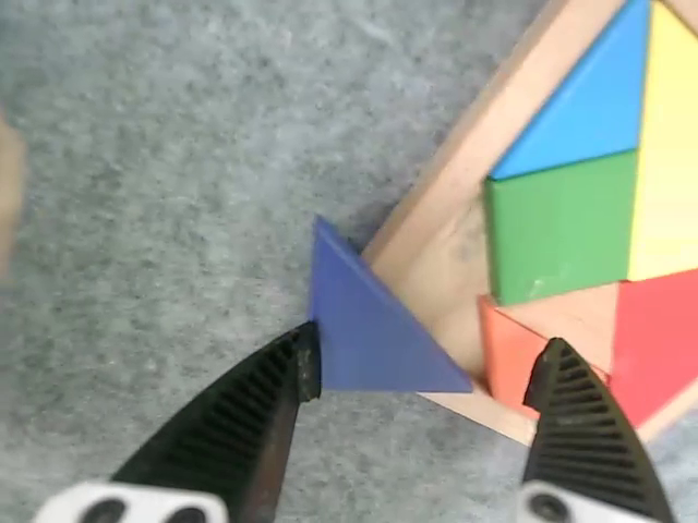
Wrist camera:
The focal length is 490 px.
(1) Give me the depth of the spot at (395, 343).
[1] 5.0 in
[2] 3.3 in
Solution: 1
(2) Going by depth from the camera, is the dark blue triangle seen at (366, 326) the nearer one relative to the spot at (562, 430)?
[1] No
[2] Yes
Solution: 1
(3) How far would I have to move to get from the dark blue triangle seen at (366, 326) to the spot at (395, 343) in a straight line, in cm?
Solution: 0.9 cm
